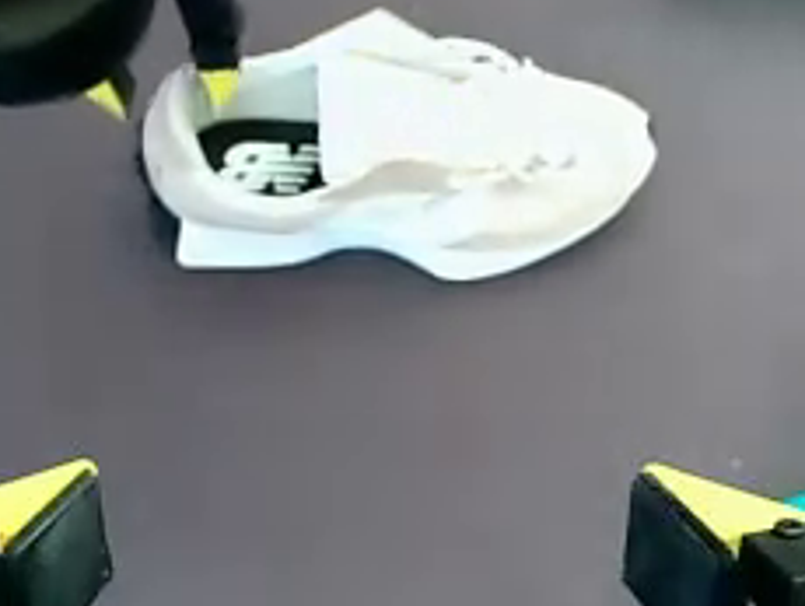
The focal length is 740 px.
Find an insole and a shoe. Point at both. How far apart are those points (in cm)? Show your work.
Insole: pixel (271, 155), depth ≈ 39.7 cm
Shoe: pixel (467, 145), depth ≈ 35.9 cm
Difference across the image ≈ 10.1 cm
Depth difference = 39.7 - 35.9 = 3.8 cm
Total distance = sqrt(difference across the image^2 + depth difference^2) = sqrt(10.1^2 + 3.8^2) = 10.8 cm
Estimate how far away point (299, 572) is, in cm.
36.4
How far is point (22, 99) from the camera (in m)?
0.197
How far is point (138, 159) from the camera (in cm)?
43.4
